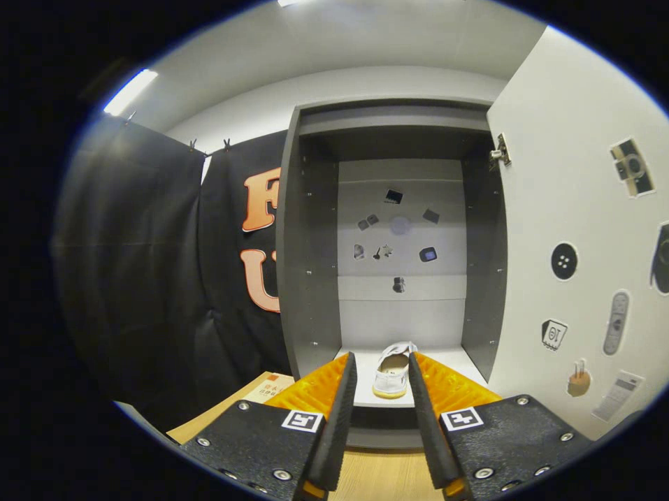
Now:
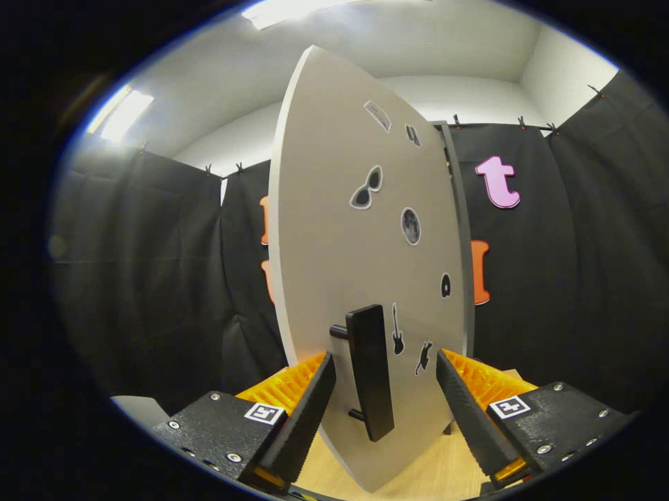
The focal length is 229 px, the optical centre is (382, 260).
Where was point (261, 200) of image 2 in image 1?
[247, 181]
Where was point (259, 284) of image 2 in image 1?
[237, 275]
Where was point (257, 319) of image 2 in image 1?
[233, 317]
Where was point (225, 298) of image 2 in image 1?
[198, 291]
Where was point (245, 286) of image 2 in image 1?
[221, 278]
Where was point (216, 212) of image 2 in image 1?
[195, 192]
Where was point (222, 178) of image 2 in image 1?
[206, 155]
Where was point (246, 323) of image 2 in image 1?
[221, 320]
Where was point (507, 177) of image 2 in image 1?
hidden
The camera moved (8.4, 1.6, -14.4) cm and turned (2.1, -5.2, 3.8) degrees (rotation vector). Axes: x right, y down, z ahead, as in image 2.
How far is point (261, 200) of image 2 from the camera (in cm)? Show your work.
Same point in image 1: (247, 181)
Lens distortion: too large to triangulate
Estimated depth ≈ 113.3 cm
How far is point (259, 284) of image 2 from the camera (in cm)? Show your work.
Same point in image 1: (237, 275)
Lens distortion: too large to triangulate
Estimated depth ≈ 111.3 cm
